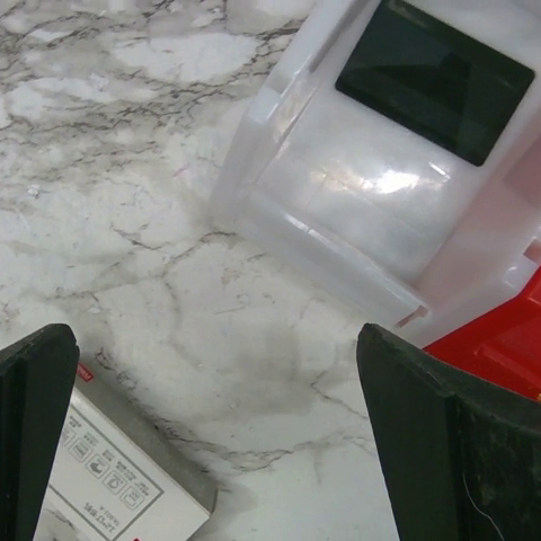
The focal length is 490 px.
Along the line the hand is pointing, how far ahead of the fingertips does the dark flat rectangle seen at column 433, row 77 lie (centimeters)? 15.0
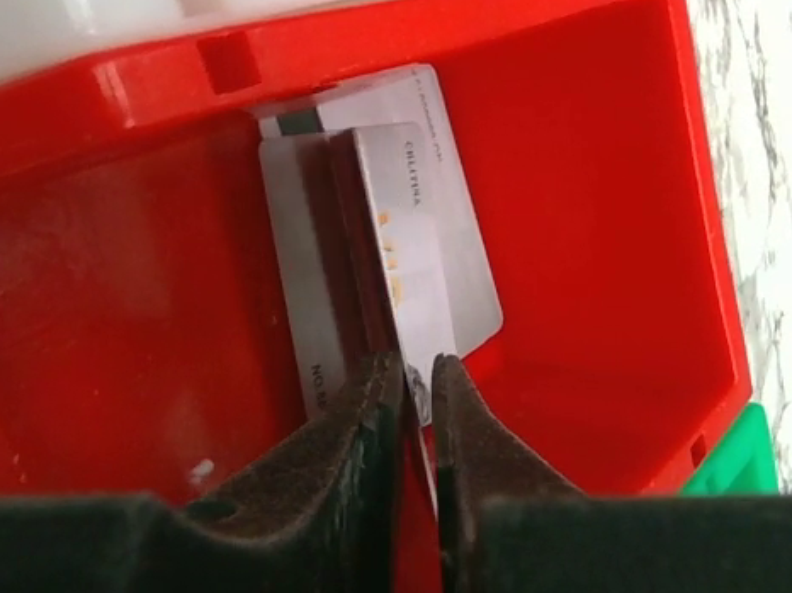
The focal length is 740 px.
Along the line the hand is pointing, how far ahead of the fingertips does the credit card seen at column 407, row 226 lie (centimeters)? 6.1
